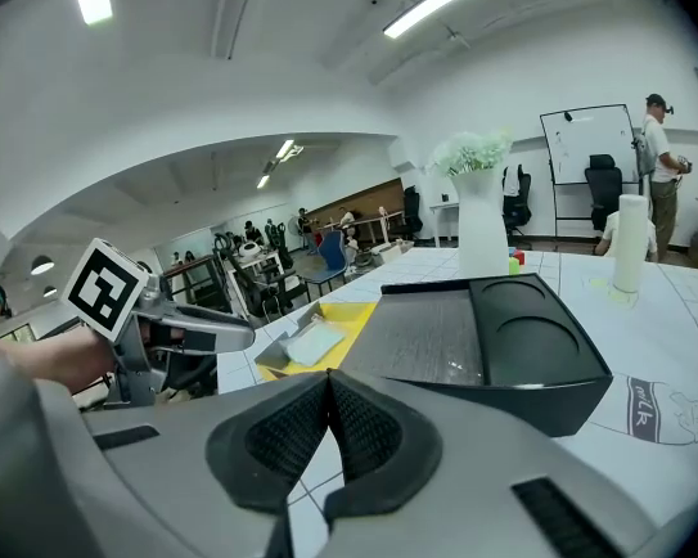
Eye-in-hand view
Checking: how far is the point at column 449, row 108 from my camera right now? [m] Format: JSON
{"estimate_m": 2.33}
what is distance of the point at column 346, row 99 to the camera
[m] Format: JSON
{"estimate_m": 2.41}
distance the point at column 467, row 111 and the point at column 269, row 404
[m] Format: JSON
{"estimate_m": 3.82}
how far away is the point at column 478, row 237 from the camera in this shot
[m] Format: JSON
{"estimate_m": 0.30}
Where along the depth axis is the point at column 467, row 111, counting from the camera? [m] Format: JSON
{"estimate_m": 2.16}
